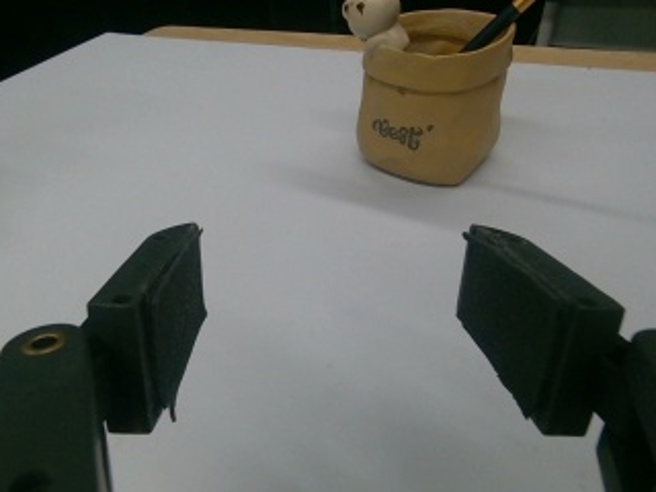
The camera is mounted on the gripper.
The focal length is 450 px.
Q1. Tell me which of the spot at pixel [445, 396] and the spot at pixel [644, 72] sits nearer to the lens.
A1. spot at pixel [445, 396]

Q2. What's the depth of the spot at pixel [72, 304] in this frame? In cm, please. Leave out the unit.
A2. 22.5

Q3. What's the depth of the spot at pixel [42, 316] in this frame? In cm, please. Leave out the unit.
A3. 22.1

